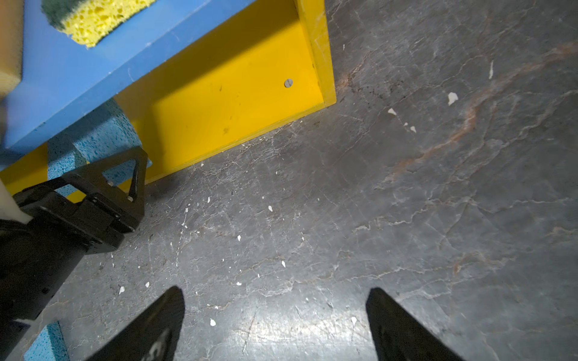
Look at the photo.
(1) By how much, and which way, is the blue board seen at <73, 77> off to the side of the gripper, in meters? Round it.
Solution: left by 0.14
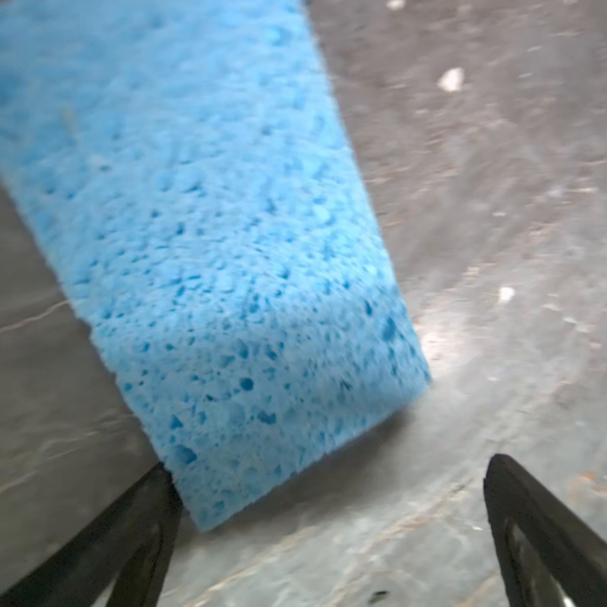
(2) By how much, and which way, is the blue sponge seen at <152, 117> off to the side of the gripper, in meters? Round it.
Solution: left by 0.04
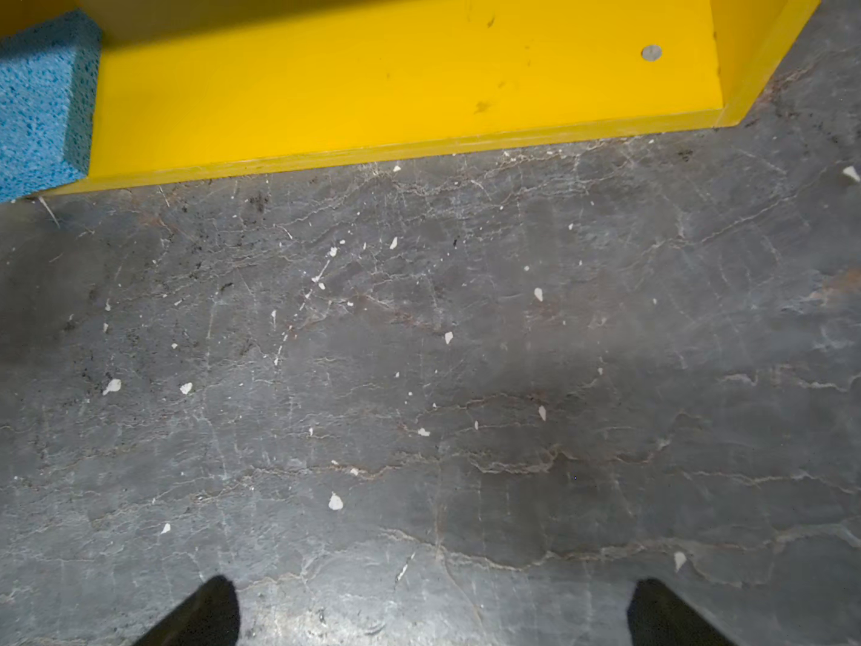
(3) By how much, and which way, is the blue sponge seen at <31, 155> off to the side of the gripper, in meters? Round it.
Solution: left by 0.26
